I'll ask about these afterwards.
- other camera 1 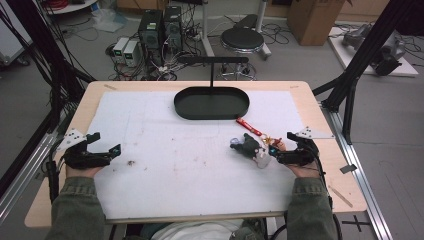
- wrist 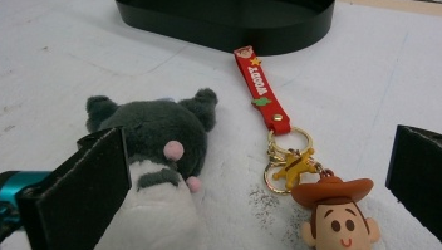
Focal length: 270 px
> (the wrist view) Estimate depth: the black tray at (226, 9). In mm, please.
358
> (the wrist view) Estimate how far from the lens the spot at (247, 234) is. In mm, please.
148
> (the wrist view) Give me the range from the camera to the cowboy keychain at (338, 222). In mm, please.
120
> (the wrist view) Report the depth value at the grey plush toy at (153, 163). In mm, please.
130
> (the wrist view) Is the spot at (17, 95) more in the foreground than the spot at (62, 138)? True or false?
false
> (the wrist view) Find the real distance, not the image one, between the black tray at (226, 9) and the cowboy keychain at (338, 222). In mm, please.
311
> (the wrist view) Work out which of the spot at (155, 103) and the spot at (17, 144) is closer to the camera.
spot at (155, 103)
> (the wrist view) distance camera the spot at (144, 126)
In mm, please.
143
